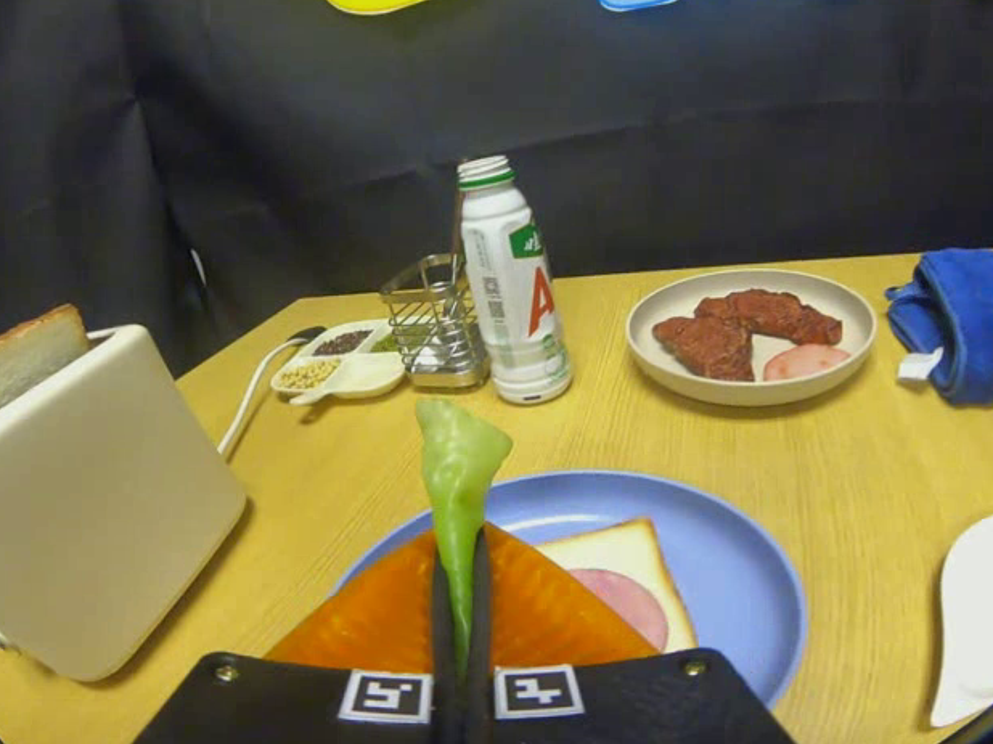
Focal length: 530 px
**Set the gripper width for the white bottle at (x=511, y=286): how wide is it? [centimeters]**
Around 5.9 centimeters across.

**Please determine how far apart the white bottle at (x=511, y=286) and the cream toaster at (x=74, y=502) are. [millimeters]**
Approximately 319 millimeters.

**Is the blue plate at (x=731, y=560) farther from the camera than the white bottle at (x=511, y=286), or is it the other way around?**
The white bottle, I'd say.

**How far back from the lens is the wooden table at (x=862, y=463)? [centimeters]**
About 24.2 centimeters.

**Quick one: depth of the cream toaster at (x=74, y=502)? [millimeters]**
199 millimeters.

